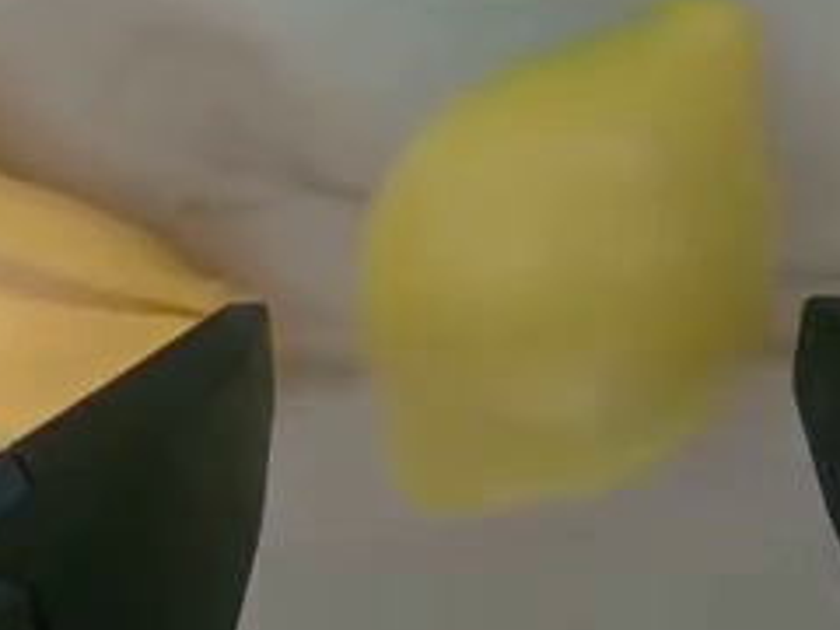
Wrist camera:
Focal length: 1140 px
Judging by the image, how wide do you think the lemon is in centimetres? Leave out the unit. 4.4
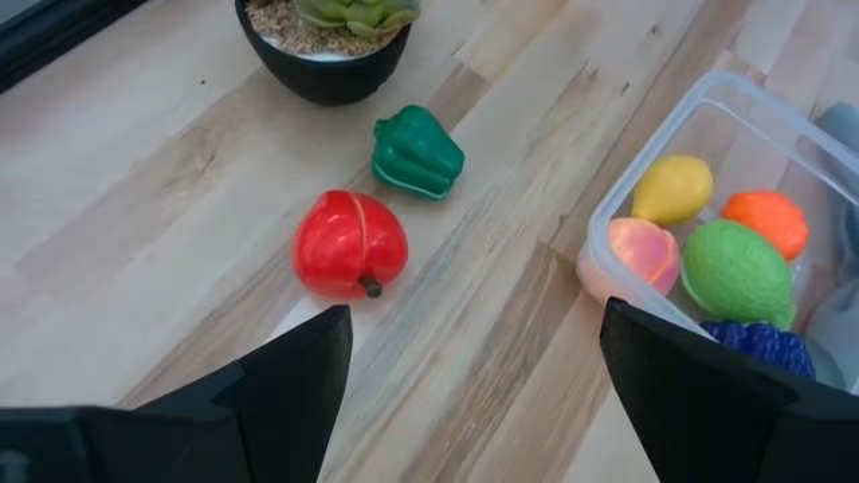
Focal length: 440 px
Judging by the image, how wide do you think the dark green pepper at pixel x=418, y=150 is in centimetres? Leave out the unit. 5.6
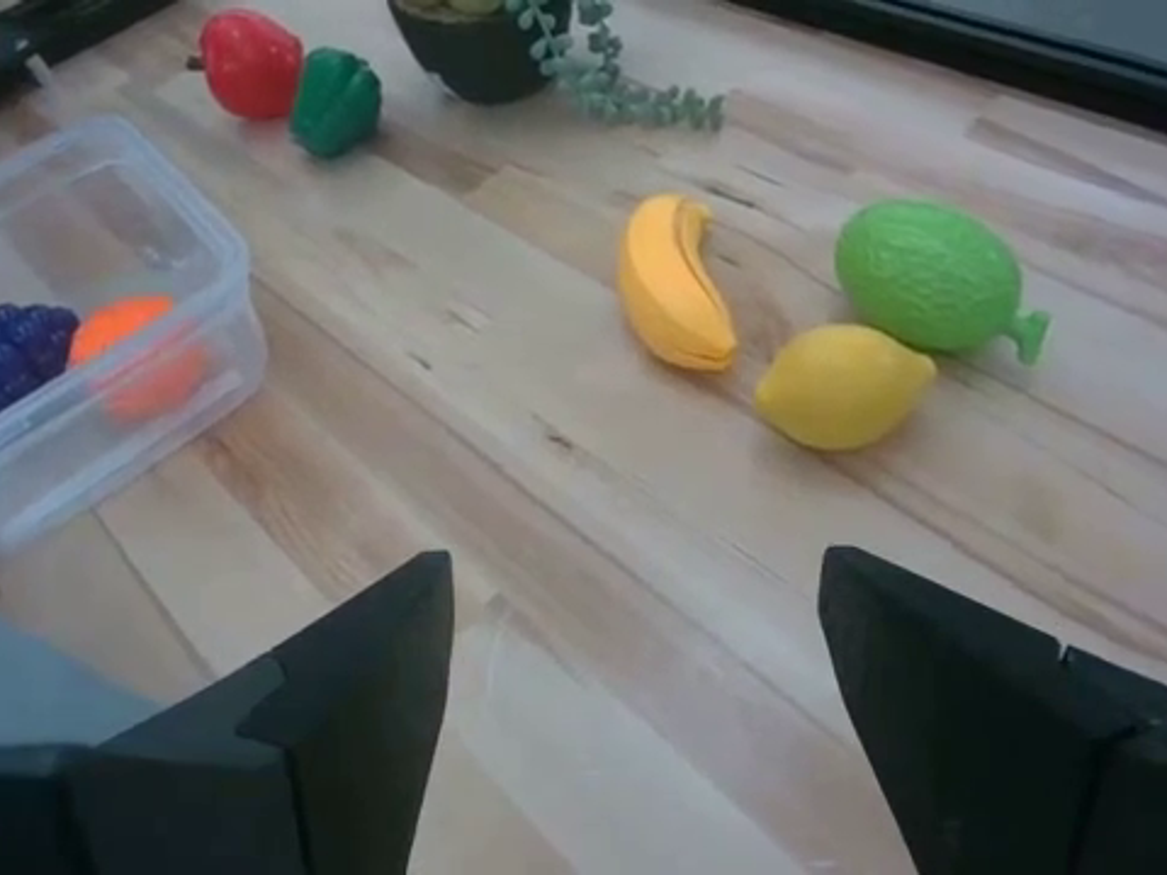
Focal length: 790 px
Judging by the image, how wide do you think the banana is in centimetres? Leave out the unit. 3.6
